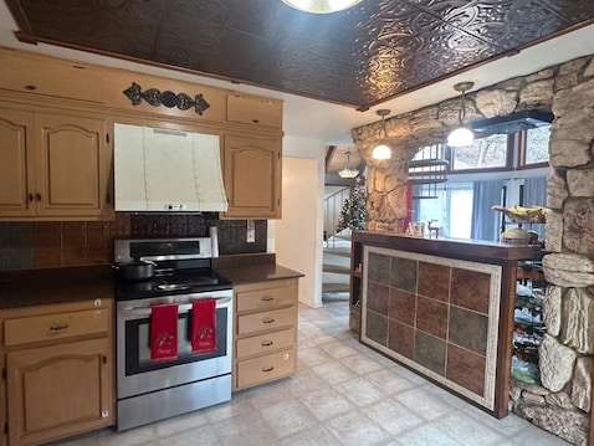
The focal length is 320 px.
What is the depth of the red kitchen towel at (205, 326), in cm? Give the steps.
Endpoints: (203, 299), (203, 353)
True size ≈ 39.4 cm
Apparent size = 353 - 299 = 54 px
Depth = focal length × true size / apparent size = 320 × 39.4 / 54 = 233.5 cm
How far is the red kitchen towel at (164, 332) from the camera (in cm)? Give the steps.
Endpoints: (164, 303), (163, 360)
True size ≈ 39.0 cm
Apparent size = √((164 - 163)² + (360 - 303)²) = 57 px
Depth = focal length × true size / apparent size = 320 × 39.0 / 57 = 218.9 cm
